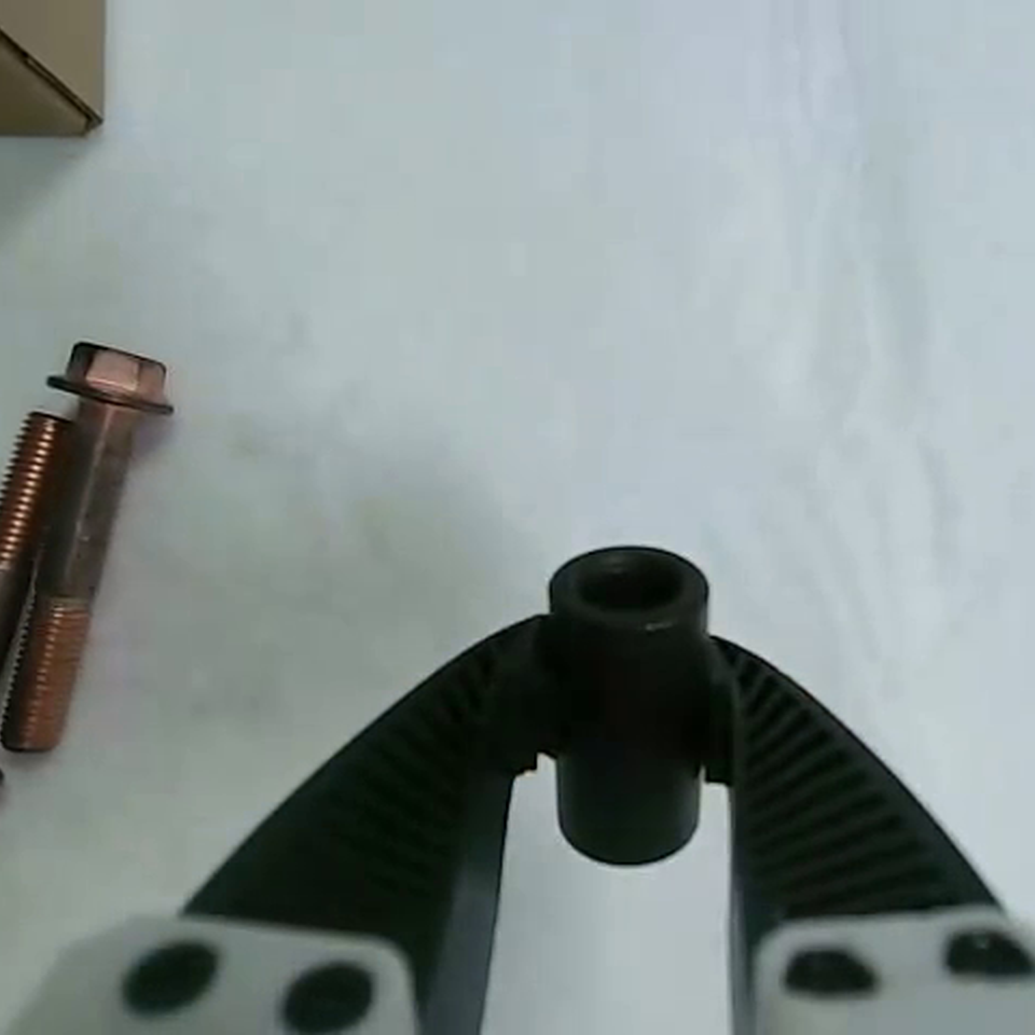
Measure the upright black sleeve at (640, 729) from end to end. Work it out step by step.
True size ≈ 4.4 cm
Endpoints: (632, 549), (647, 864)
Size in pixels = √((647 − 632)² + (864 − 549)²) = 315 px
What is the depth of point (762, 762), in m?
0.107
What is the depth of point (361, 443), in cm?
18.4
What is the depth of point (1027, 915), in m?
0.178
